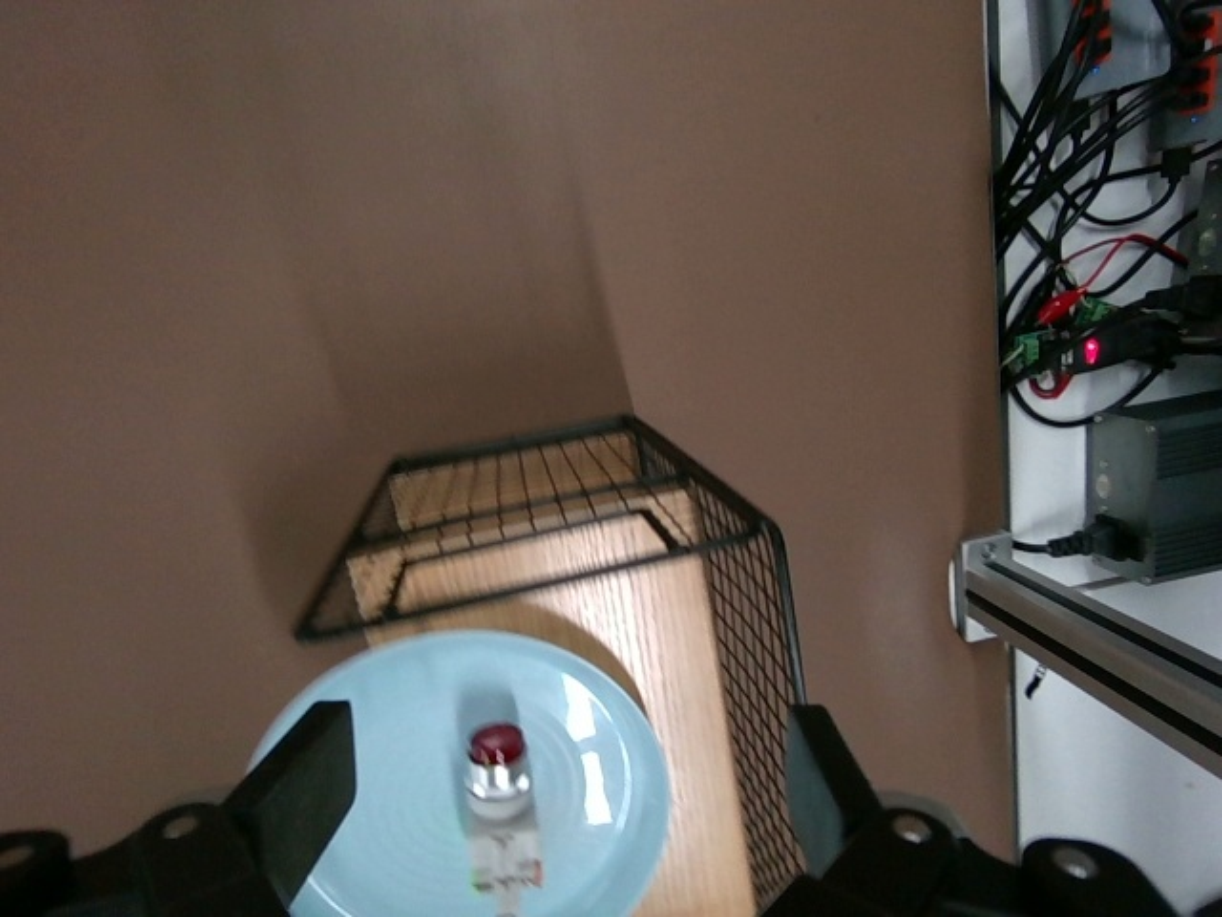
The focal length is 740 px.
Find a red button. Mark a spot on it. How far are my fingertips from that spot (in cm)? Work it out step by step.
Where the fingertips would meet: at (570, 746), depth ≈ 16.4 cm
Red button: at (499, 744), depth ≈ 33.0 cm
Forward = object depth − fingertip depth = 33.0 − 16.4 = 16.6 cm
Right of the fingertips ≈ -4.2 cm
Down from the fingertips ≈ 6.2 cm
Distance = √(forward² + right² + down²) = √(16.6² + (-4.2)² + 6.2²) = 18.2 cm
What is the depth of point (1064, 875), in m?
0.093
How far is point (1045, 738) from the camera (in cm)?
59.4
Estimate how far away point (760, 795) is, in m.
0.371
